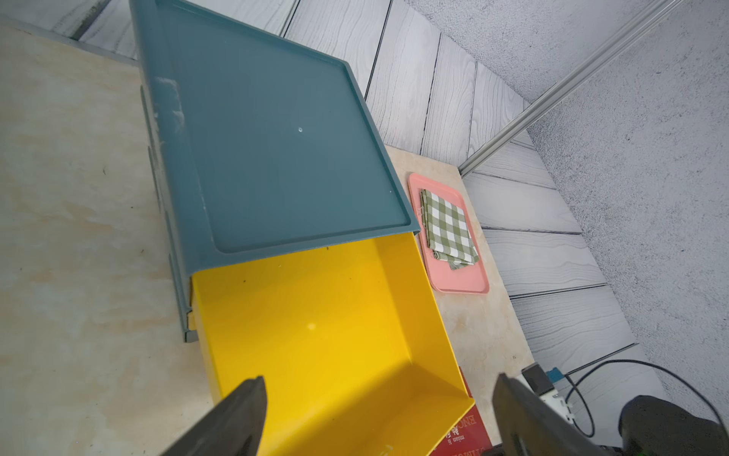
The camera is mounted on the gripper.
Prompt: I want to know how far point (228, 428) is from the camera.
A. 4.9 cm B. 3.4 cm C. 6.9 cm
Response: C.

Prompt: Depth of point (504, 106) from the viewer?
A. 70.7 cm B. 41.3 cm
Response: A.

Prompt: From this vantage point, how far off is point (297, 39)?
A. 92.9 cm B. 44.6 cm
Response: B.

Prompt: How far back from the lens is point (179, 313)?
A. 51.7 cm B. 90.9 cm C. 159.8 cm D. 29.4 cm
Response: D.

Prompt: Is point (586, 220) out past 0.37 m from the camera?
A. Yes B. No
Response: A.

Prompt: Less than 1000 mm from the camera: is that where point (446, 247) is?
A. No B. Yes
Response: B.

